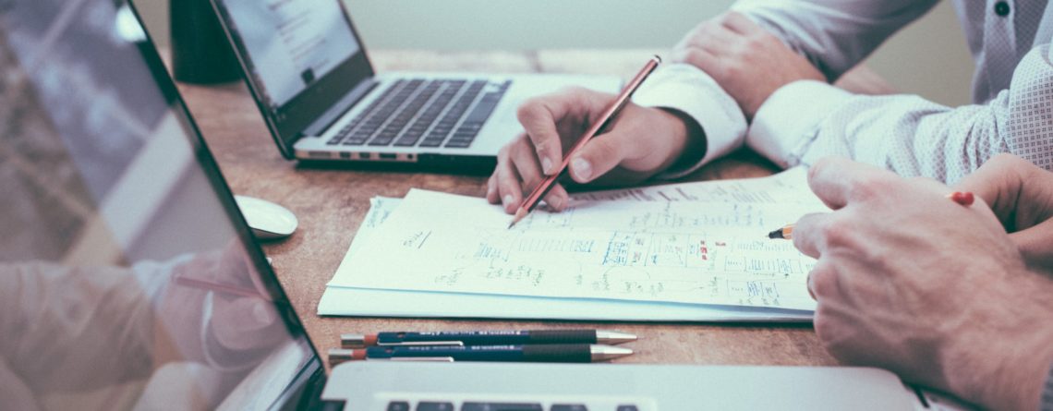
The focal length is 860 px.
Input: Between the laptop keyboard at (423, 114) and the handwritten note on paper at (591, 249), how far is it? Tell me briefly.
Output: Estimated: 9.8 inches.
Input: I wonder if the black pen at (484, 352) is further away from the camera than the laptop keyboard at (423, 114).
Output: nope
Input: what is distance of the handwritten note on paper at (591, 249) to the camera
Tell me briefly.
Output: I'd estimate 18.7 inches.
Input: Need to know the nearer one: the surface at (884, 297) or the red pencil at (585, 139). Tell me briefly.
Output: The surface at (884, 297) is in front.
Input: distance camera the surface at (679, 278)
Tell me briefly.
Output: It's roughly 17.6 inches from the lens.
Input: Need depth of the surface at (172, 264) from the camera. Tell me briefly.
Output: Roughly 13.0 inches.
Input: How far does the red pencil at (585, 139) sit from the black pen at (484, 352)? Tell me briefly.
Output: Straight line: 7.7 inches.
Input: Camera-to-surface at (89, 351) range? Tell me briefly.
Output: The depth is 11.7 inches.
